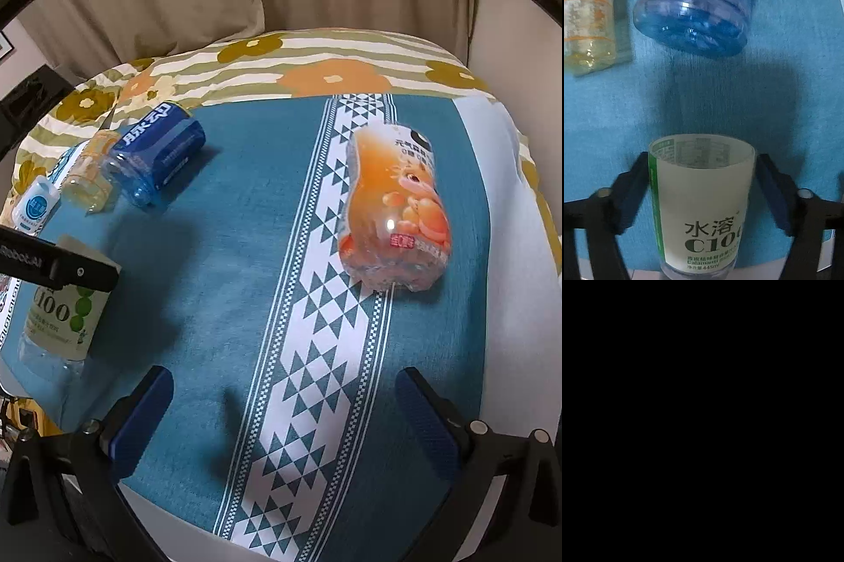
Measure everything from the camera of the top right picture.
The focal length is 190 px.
What's the as-the-crow-flies distance from pixel (x=570, y=178) to the teal cloth at pixel (x=584, y=109)? -> Straight line: 3.0 inches.
depth of pixel (x=614, y=93) -> Somewhere near 5.2 inches.
Kindly provide the distance between pixel (x=691, y=263) and pixel (x=649, y=220). -> About 3.1 inches, straight-line.
If I'm looking through this camera, how far away is pixel (x=570, y=178)? -> Maybe 6.0 inches.
Which is further into the scene, pixel (x=649, y=220) or the teal cloth at pixel (x=584, y=109)? -> Pixel (x=649, y=220), it's more distant.
What distance is pixel (x=691, y=263) from the camera at? -> Maybe 3.9 inches.
does the camera sit more than 10 inches from pixel (x=769, y=114)
True or false? -> False.
Find the depth of pixel (x=841, y=85). -> Its depth is about 5.2 inches.
